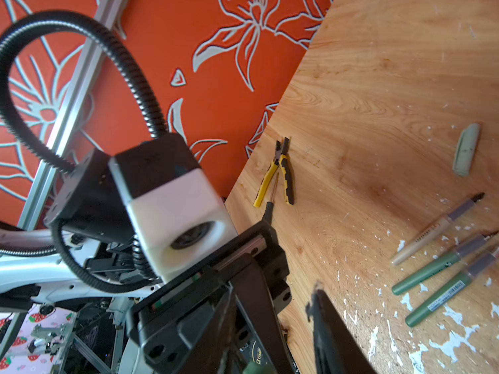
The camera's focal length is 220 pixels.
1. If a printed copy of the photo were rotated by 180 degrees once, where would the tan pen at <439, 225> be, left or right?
Left.
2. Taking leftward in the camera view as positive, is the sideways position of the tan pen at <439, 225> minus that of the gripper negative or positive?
Negative.
